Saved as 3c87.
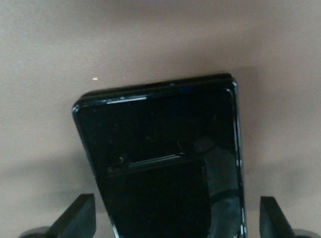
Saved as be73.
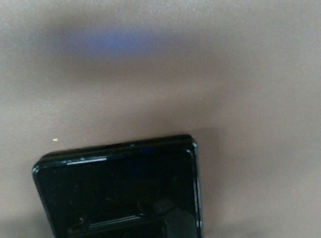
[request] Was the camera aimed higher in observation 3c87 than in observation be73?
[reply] no
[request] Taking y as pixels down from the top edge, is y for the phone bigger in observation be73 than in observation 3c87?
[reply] yes
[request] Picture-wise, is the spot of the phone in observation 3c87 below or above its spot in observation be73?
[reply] above
